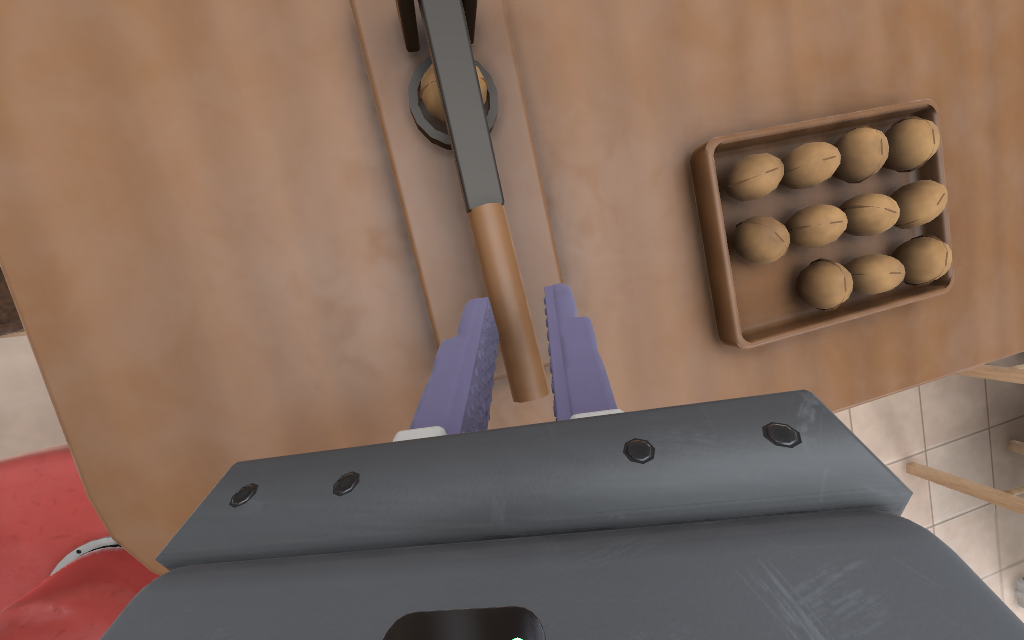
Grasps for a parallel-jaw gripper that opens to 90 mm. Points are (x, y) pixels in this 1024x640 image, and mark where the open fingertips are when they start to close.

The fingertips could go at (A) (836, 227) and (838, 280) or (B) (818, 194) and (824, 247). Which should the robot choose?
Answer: B

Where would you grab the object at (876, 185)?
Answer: [[797, 102], [805, 161]]

